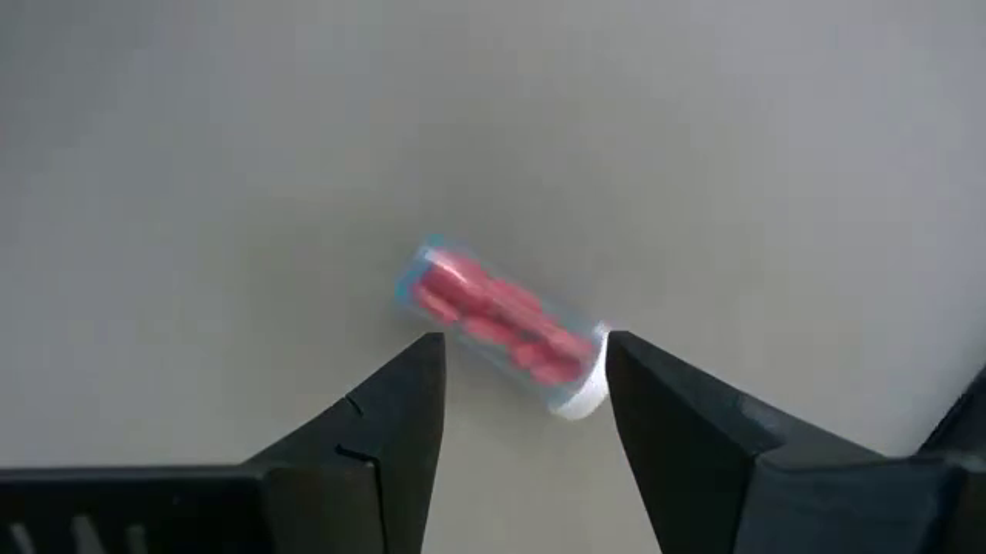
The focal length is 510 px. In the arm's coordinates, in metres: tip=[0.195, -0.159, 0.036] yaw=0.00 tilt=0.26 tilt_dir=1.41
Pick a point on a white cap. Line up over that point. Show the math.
White cap: pixel (590, 394)
Going straight down, the gripper lands at: (518, 333)
Gap right in the picture ≈ 0.020 m
Gap up in the picture ≈ -0.017 m
Picture right, in the arm's axes = (cos(yaw), sin(yaw)) = (cos(0.00), sin(0.00)) = (1.000, 0.000)
Picture up, in the arm's axes = (-sin(yaw), cos(yaw)) = (0.000, 1.000)
Move = gap right · picture right + gap up · picture up = 0.020 · (1.000, 0.000) + (-0.017) · (0.000, 1.000) = (0.020, -0.017) m
New position = tip + move = (0.195, -0.159) + (0.020, -0.017) = (0.215, -0.176) m
Distance to move = √(0.020² + (-0.017)²) = 0.026 m
Lined up already (within 0.02 m)? 0.026 ≥ 0.02, so no
